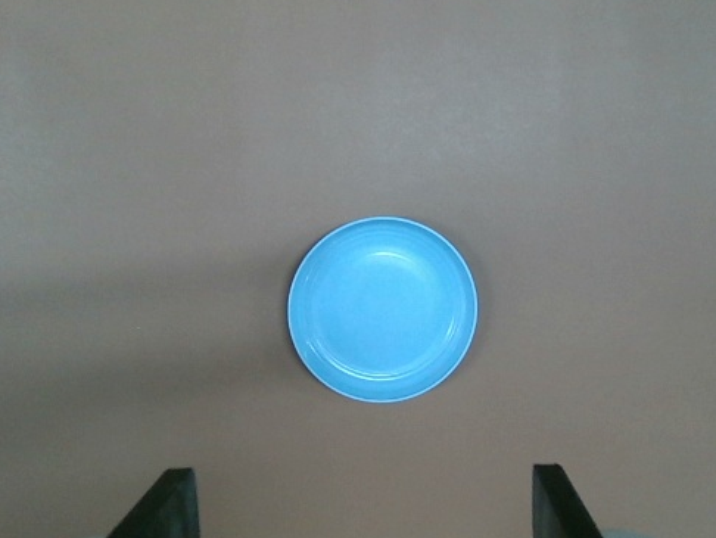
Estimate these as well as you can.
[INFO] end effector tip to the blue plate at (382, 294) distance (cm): 44.4
